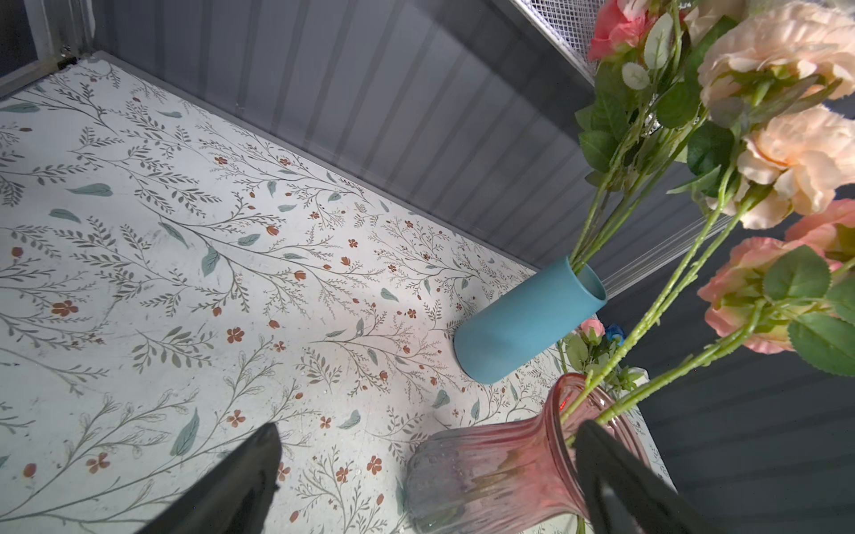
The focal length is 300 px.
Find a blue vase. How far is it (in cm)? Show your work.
Position in the image: (539, 312)
Endpoints: (461, 366), (595, 274)
Span in pixels = sqrt((595 - 461)^2 + (366 - 274)^2) = 163 px
True span: about 22.1 cm
Depth = focal length * true span / span in pixels = 300 * 22.1 / 163 = 40.7 cm
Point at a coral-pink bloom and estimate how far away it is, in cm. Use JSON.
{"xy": [630, 28], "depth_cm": 29.8}
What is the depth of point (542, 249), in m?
0.78
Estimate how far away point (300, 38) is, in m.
0.45
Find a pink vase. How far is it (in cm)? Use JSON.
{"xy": [491, 479], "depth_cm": 24.9}
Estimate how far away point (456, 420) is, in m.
0.41
